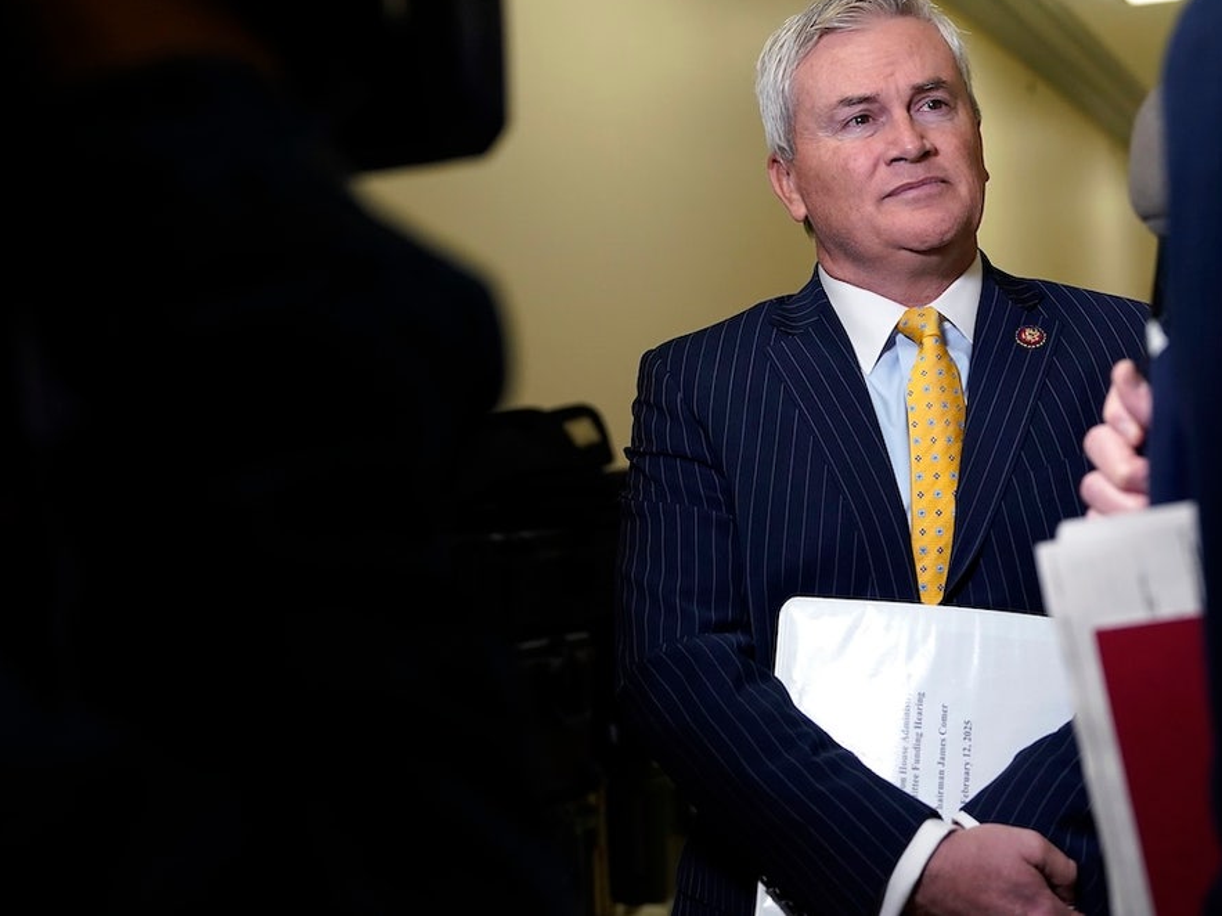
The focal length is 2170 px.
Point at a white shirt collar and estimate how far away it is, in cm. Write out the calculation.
Pixel: (886, 312)
Opposite edges: (839, 318), (980, 300)
Size in pixels = √((980 - 839)² + (318 - 300)²) = 142 px
Actual size ≈ 13.3 cm
Depth = focal length × actual size / size in pixels = 2170 × 13.3 / 142 = 203.2 cm
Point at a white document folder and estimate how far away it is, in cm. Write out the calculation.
Pixel: (922, 691)
Opposite edges: (775, 674), (1071, 710)
Size in pixels = √((1071 - 775)² + (710 - 674)²) = 298 px
Actual size ≈ 25.0 cm
Depth = focal length × actual size / size in pixels = 2170 × 25.0 / 298 = 182.0 cm
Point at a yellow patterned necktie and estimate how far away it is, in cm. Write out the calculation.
Pixel: (932, 450)
Opposite edges: (929, 306), (936, 602)
Size in pixels = √((936 - 929)² + (602 - 306)²) = 296 px
Actual size ≈ 26.5 cm
Depth = focal length × actual size / size in pixels = 2170 × 26.5 / 296 = 194.3 cm
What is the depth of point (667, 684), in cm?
187.6
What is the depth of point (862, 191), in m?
2.09
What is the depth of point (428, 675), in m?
1.15
